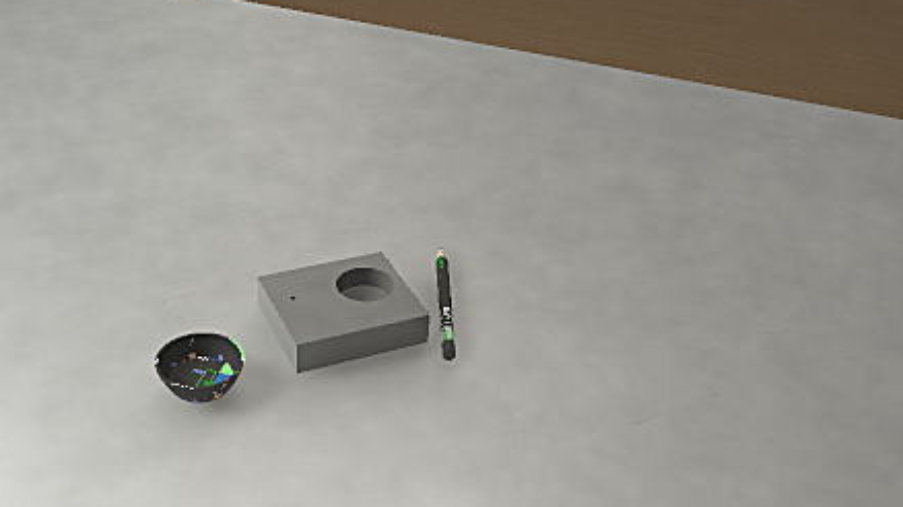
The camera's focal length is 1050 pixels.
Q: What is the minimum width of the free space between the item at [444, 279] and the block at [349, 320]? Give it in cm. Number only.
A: 0.9
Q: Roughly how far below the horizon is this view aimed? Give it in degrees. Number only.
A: 33
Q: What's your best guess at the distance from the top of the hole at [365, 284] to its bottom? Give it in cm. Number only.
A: 1.7
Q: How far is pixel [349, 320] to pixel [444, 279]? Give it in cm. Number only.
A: 10.9
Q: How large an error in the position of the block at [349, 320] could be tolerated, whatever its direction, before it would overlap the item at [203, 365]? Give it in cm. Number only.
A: 3.5
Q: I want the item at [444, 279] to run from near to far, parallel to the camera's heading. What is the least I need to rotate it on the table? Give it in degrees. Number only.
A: 6
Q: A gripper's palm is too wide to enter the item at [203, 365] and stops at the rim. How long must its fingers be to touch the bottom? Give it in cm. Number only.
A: 1.6
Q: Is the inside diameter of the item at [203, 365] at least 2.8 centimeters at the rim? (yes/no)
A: Yes
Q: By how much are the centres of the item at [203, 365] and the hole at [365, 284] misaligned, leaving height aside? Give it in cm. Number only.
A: 14.2
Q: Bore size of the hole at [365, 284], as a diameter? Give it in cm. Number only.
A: 4.4
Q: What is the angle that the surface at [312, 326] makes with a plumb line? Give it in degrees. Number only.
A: 90
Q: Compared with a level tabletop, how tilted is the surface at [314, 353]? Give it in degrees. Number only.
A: 89
